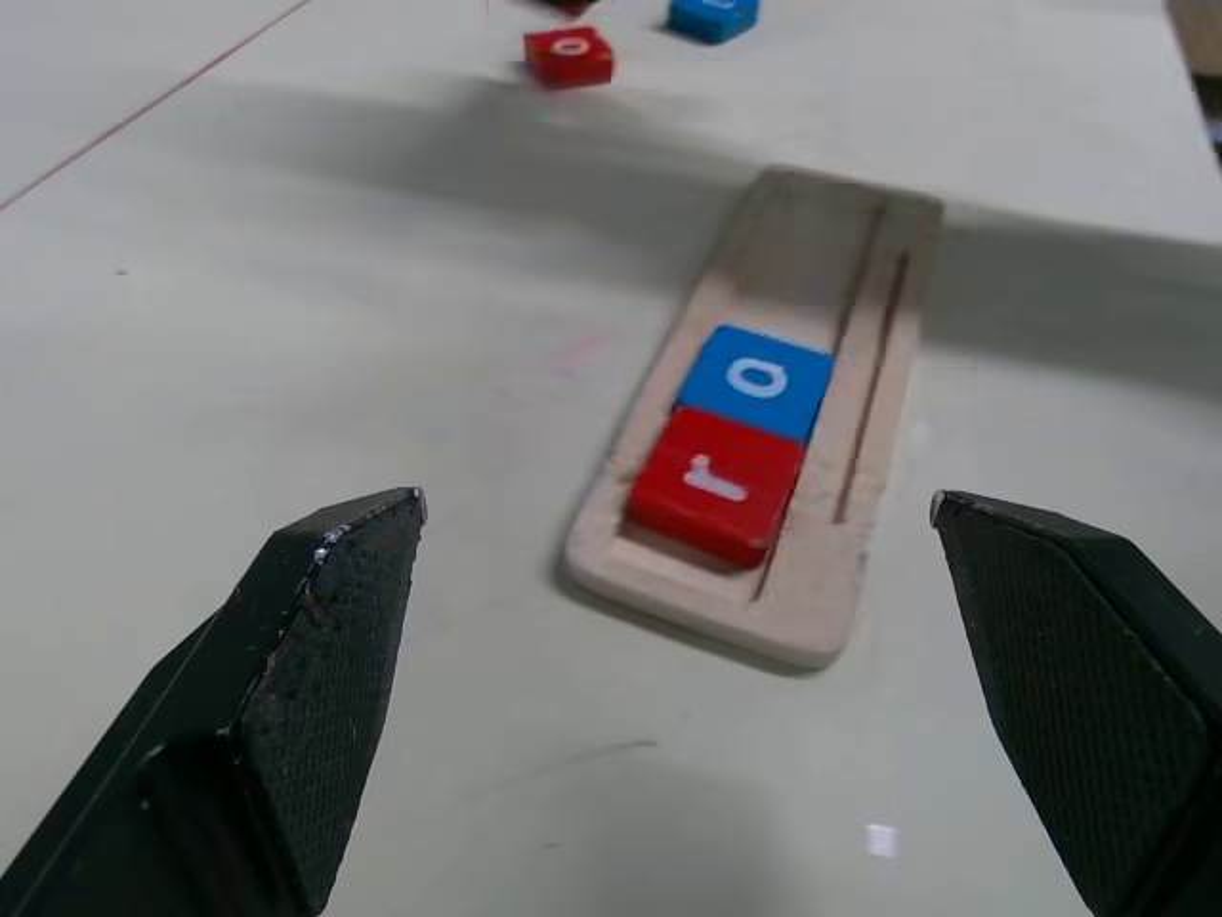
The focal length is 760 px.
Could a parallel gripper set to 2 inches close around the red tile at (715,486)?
yes
